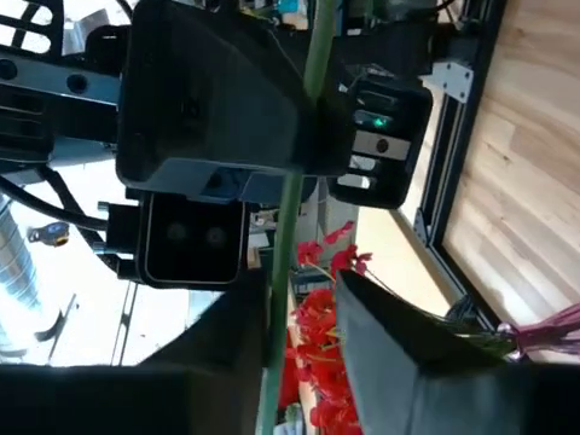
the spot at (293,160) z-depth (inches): 3.2
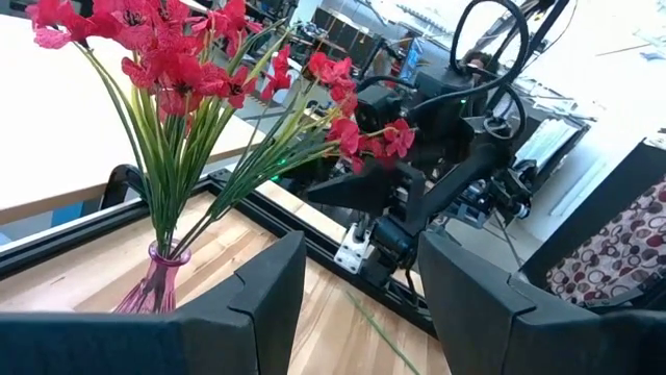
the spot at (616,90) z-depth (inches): 148.4
